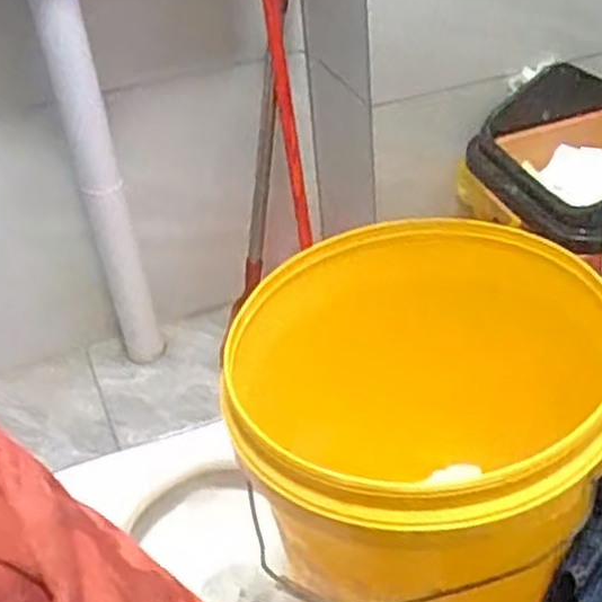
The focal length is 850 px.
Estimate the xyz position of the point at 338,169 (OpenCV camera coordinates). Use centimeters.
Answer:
(5.0, -17.0, 110.5)

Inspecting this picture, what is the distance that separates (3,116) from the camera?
3.149 feet

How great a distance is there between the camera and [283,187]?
109.5cm

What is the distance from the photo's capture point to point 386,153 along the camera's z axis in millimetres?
1033

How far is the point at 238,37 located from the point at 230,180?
192 millimetres

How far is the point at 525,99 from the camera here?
3.276ft

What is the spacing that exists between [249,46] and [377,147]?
7.37 inches

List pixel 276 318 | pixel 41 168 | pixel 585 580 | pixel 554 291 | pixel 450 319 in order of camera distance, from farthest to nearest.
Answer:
pixel 41 168, pixel 276 318, pixel 450 319, pixel 554 291, pixel 585 580

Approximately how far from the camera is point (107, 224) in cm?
106.4

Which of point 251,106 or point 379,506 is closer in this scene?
point 379,506

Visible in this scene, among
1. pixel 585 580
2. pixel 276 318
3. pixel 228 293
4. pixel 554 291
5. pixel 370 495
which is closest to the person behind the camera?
pixel 370 495

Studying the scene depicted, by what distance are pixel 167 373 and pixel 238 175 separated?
287 mm

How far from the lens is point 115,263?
1.101m

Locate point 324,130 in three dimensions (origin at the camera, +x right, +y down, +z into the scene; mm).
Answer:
(30, -215, 1080)

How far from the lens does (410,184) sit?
40.92 inches

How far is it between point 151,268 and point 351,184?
0.308 meters

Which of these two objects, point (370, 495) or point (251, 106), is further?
point (251, 106)

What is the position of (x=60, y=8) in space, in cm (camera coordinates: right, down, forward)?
(-23.6, -28.9, 87.8)

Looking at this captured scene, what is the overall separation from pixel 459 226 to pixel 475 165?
0.249 meters

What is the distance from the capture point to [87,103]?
0.955 metres

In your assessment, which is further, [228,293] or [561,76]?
[228,293]

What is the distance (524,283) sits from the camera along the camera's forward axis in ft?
2.396

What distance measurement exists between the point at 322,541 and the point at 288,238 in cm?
59.1
